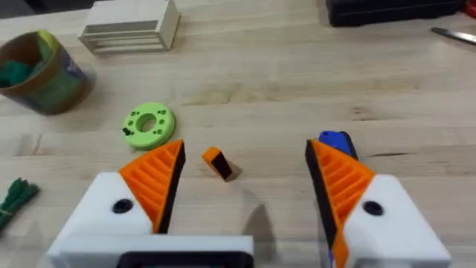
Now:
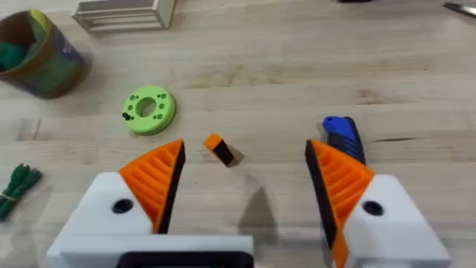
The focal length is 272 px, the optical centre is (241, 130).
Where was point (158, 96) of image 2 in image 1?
[159, 112]
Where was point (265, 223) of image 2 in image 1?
[264, 238]
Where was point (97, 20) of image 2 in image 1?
[101, 42]
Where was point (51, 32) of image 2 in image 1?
[58, 51]
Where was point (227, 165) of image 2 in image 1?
[225, 180]
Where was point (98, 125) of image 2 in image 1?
[98, 140]
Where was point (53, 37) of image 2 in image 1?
[59, 56]
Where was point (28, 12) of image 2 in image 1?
[37, 32]
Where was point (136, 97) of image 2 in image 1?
[137, 113]
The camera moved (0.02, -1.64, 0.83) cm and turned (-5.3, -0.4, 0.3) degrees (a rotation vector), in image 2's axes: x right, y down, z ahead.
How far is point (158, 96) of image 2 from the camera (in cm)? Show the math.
In image 1: (159, 112)
Lens distortion: small
Corrected for the turn = (159, 112) rotated by (5.3, 0.4, -0.3) degrees = (160, 87)
Shift in y = 87 - 96 = -9 px, too small to triangulate
Depth by eye ≈ 46.5 cm
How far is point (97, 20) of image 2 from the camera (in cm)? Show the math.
In image 1: (101, 42)
Lens distortion: small
Corrected for the turn = (101, 42) rotated by (5.3, 0.4, -0.3) degrees = (98, 14)
Shift in y = 14 - 20 = -6 px, too small to triangulate
Depth by eye ≈ 55.4 cm
